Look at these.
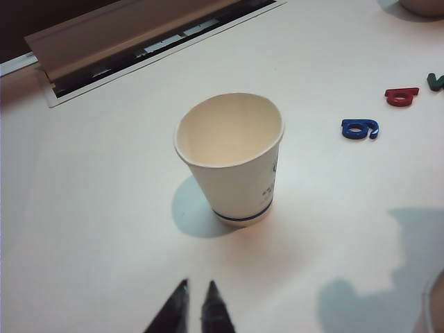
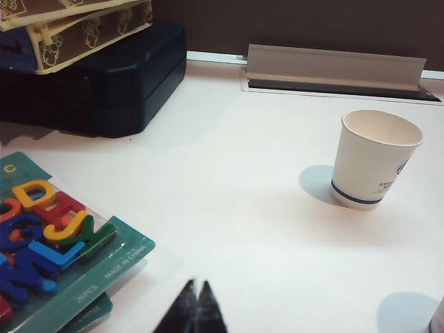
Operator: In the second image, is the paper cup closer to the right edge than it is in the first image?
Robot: yes
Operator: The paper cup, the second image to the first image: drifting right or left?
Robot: left
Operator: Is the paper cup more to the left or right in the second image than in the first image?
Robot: right
